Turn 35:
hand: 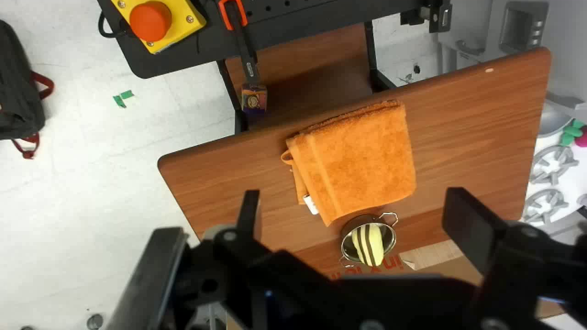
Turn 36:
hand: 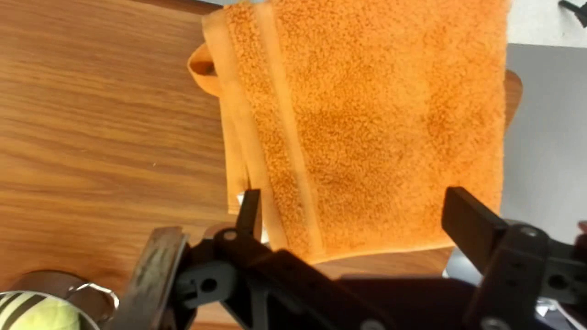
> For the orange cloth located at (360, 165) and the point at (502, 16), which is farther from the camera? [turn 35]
The point at (502, 16) is further away.
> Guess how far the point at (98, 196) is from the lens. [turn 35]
Somewhere near 1444 millimetres.
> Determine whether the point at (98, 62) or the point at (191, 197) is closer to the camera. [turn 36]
The point at (98, 62), it seems.
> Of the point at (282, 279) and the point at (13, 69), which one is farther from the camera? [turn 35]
That would be the point at (13, 69).
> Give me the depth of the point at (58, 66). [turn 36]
205 millimetres.
